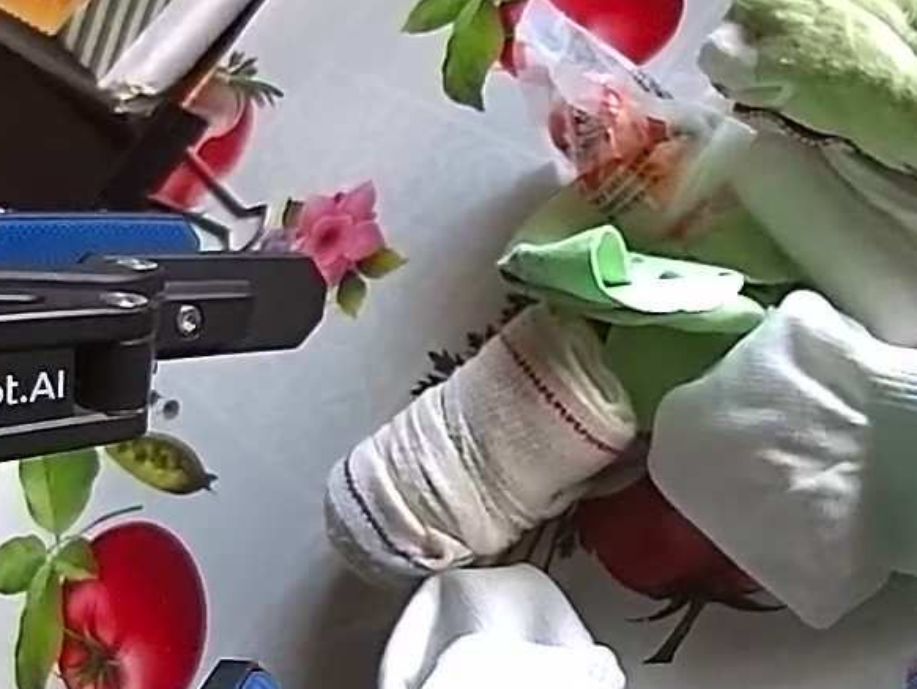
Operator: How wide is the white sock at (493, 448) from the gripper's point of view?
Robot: About 4.2 cm.
